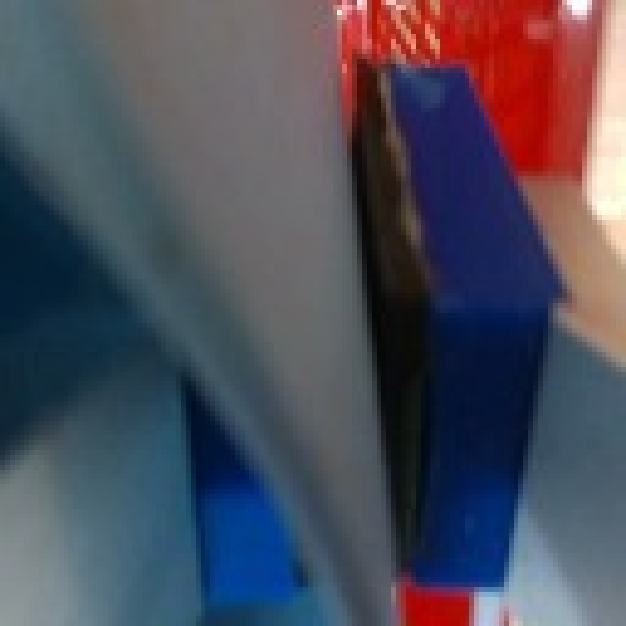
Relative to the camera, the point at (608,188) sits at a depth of 29.7 cm.
